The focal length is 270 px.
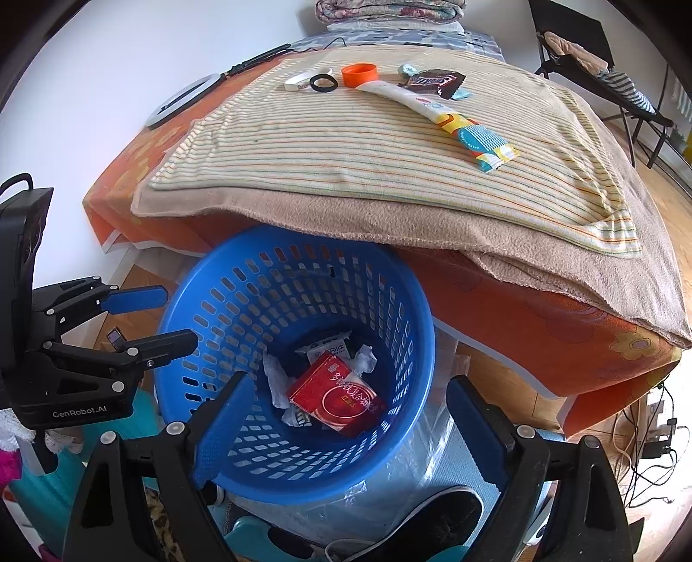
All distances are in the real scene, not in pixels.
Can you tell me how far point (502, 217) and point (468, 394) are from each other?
115 millimetres

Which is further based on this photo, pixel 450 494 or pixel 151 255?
pixel 151 255

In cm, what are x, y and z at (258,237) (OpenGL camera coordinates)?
(-9.1, 6.4, -25.4)

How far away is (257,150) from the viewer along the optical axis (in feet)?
0.714

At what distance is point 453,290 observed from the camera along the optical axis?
0.711ft

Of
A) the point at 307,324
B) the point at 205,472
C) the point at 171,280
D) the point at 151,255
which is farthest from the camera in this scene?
the point at 151,255

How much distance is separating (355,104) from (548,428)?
1.799 ft

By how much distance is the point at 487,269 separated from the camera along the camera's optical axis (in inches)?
5.53

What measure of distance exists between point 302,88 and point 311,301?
1.000 ft

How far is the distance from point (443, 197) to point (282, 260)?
7.68 inches

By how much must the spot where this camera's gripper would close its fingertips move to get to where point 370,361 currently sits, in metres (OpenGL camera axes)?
(0.030, -0.049, -0.237)

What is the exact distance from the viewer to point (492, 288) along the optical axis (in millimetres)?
183

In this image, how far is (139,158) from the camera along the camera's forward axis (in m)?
0.356

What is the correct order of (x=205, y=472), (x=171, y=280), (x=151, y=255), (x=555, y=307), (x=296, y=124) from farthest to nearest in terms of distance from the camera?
(x=151, y=255)
(x=171, y=280)
(x=296, y=124)
(x=555, y=307)
(x=205, y=472)

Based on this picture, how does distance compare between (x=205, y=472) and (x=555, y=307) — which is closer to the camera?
(x=205, y=472)

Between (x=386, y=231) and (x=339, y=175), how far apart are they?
5.9 centimetres

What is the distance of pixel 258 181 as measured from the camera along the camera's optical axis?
18.6cm

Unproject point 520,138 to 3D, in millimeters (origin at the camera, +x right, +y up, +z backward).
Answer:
(162, 152, -175)

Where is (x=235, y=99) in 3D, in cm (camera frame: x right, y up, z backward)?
(-18.1, 32.4, -30.9)

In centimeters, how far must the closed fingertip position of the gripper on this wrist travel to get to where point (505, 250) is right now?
11.0

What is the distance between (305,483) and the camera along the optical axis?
6.06 inches

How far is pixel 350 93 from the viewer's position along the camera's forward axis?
0.806 feet

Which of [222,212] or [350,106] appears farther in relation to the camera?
[350,106]

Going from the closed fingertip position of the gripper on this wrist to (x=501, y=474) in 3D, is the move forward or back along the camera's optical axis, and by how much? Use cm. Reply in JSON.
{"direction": "back", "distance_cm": 7.4}

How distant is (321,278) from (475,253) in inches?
8.19

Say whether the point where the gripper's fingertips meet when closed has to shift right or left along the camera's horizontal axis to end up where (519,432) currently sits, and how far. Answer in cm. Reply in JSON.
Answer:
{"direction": "right", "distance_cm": 5.3}

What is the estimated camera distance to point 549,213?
0.467 feet
